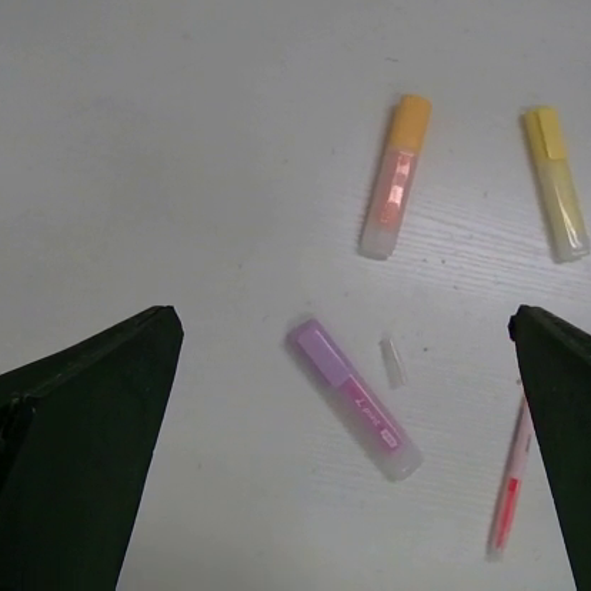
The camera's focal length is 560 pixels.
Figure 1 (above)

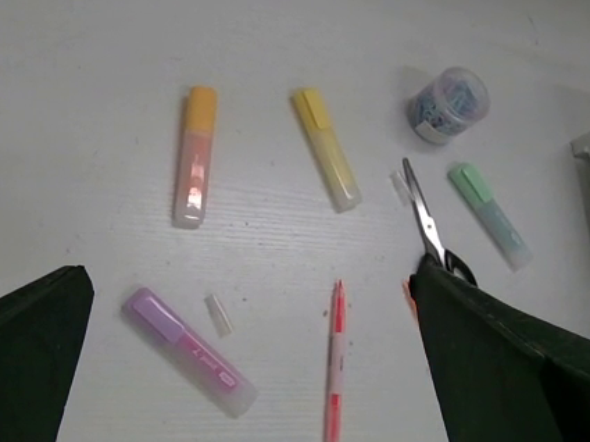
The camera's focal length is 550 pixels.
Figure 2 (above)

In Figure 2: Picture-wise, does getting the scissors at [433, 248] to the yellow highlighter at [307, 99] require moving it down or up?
up
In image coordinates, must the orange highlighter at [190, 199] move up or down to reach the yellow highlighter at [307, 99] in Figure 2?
up
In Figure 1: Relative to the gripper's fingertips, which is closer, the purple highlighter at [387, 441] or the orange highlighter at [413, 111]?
purple highlighter
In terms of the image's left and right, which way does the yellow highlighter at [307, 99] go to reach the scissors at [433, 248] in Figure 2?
right
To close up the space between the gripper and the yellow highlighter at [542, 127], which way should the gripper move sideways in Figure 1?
right
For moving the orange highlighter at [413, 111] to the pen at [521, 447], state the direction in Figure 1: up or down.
down
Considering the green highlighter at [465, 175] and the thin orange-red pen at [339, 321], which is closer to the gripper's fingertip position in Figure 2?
thin orange-red pen
